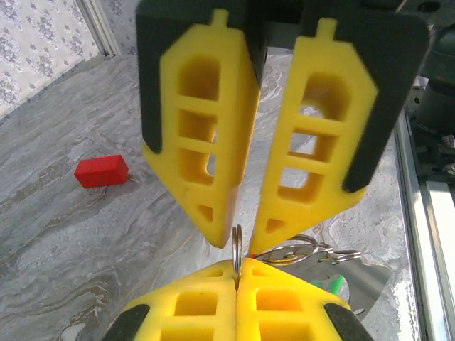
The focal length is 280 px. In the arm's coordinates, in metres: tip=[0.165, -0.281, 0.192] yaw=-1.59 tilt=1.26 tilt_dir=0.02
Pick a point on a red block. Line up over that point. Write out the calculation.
Red block: at (102, 171)
Where the gripper would land: (234, 275)
Gap right in the picture ≈ -0.195 m
Gap up in the picture ≈ 0.223 m
Picture right, in the arm's axes = (cos(yaw), sin(yaw)) = (cos(-1.59), sin(-1.59)) = (-0.019, -1.000)
Picture up, in the arm's axes = (-sin(yaw), cos(yaw)) = (1.000, -0.019)
Move = gap right * picture right + gap up * picture up = -0.195 * (-0.019, -1.000) + 0.223 * (1.000, -0.019) = (0.227, 0.191) m
New position = tip + move = (0.165, -0.281) + (0.227, 0.191) = (0.392, -0.090) m
Distance to move = sqrt(0.227^2 + 0.191^2) = 0.297 m
Lined up already (within 0.02 m)? 0.297 >= 0.02, so no
